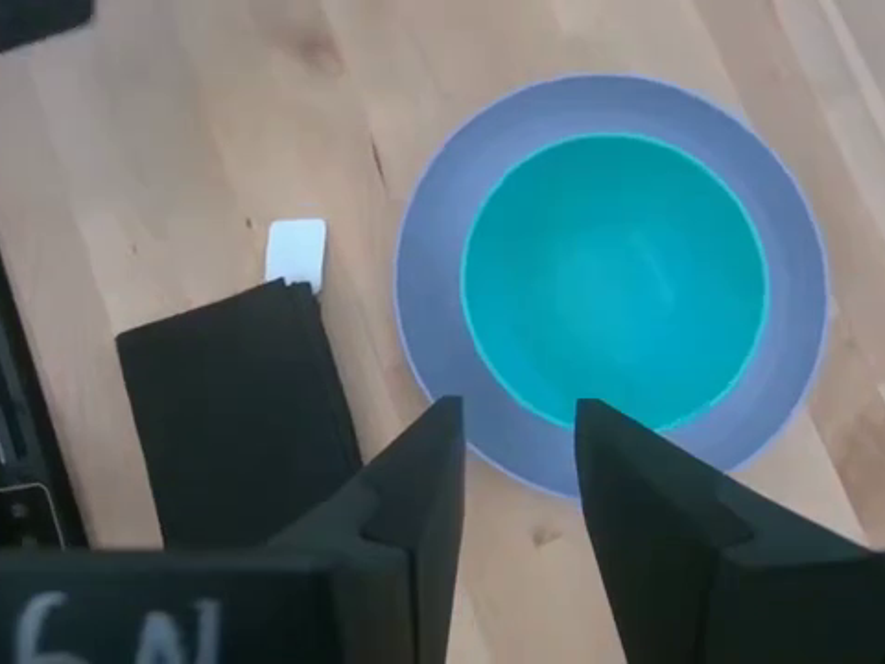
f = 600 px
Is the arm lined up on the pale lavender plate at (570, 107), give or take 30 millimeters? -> No
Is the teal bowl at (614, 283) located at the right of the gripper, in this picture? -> Yes
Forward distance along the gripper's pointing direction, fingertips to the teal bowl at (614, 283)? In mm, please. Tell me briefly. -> 251 millimeters ahead.
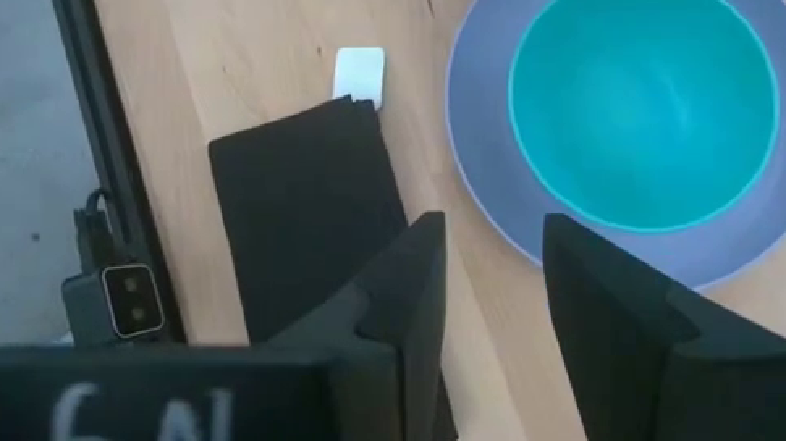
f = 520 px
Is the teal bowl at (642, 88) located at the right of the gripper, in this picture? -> Yes
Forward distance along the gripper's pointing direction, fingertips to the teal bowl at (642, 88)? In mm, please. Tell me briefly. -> 257 millimeters ahead.
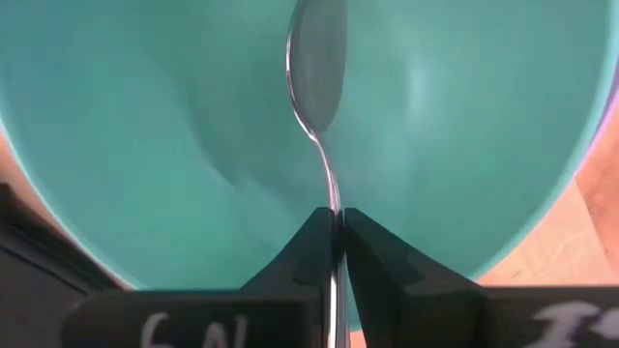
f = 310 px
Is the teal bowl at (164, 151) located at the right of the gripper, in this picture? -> No
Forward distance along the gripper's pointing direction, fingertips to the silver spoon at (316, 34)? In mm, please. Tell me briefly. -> 57 millimeters ahead.
